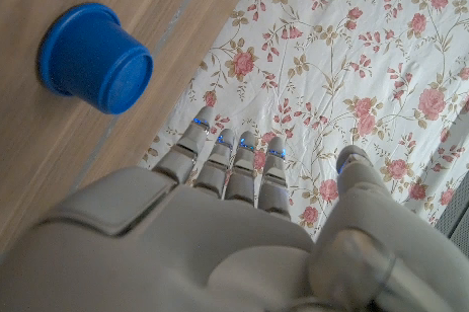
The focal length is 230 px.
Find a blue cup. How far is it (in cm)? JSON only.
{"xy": [94, 63], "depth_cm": 16.8}
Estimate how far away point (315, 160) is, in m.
0.653
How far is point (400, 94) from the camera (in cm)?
65.3
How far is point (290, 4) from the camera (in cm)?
60.0
